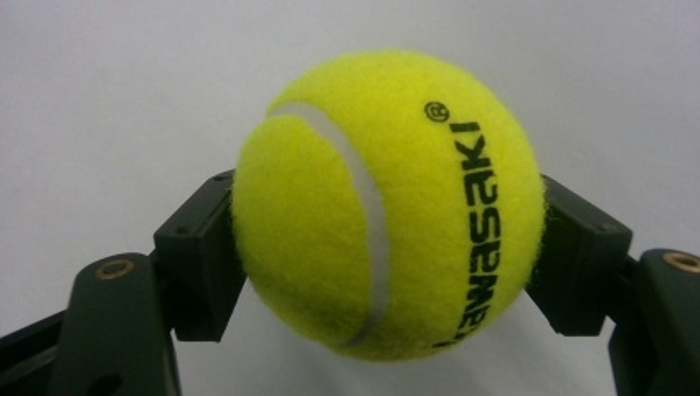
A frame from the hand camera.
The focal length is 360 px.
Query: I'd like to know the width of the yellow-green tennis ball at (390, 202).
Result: 0.062 meters
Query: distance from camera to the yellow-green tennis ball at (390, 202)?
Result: 0.060 meters
